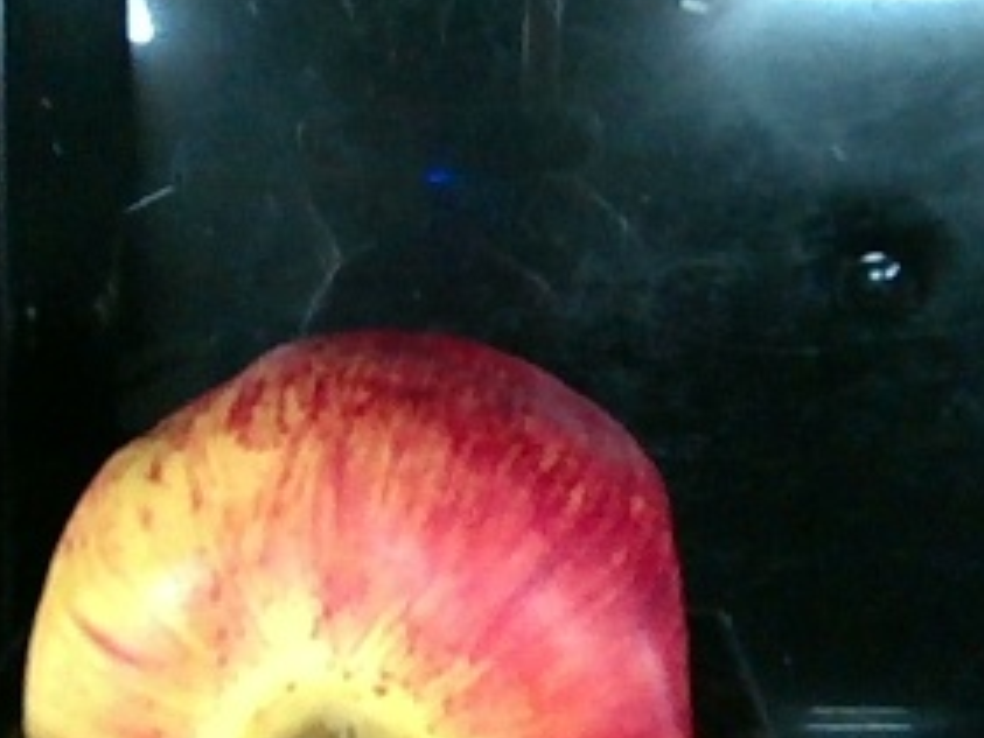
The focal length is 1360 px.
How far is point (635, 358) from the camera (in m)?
0.229
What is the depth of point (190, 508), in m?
0.123
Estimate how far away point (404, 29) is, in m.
0.228
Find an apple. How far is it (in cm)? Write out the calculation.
Location: (358, 718)
Edges: (26, 683), (688, 683)
Apparent span = 688 - 26 = 662 px
True span: about 6.1 cm
Distance = focal length * true span / apparent span = 1360 * 6.1 / 662 = 12.5 cm
